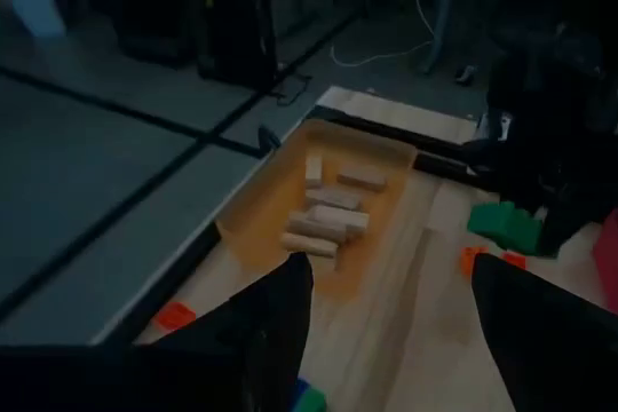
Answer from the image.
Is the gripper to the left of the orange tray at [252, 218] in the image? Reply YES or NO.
NO.
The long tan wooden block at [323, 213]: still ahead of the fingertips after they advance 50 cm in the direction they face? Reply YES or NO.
NO.
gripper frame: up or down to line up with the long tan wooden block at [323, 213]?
Down.
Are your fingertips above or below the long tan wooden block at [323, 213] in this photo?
Below.
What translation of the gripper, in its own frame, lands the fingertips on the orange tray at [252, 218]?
16.5 cm to the left, 13.1 cm down, 38.0 cm forward.
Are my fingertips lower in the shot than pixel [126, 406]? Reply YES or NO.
NO.
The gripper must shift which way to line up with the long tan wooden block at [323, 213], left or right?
Left.
